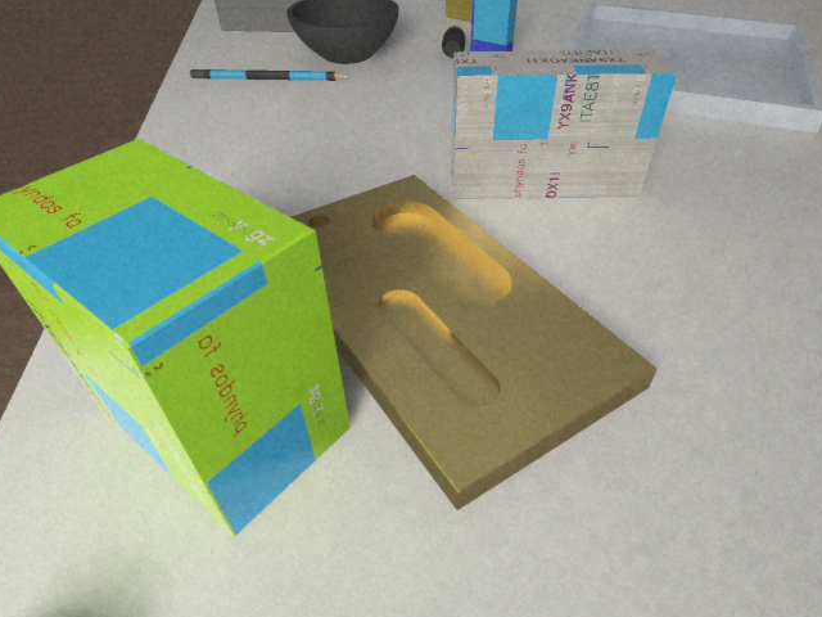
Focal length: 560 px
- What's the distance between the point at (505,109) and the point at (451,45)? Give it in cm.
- 23.0 cm.
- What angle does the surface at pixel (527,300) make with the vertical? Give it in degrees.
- 90 deg.
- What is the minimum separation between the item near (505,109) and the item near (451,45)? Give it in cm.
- 18.9 cm.
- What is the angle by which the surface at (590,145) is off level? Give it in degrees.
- 90 deg.
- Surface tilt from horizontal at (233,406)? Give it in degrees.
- 90 deg.
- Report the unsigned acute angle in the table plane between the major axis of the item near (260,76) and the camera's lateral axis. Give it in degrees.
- 4 deg.
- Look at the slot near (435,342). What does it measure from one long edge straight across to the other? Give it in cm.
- 1.9 cm.
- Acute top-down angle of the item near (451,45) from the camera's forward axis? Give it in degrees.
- 8 deg.
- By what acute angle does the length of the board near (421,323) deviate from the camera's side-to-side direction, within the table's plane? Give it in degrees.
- 58 deg.
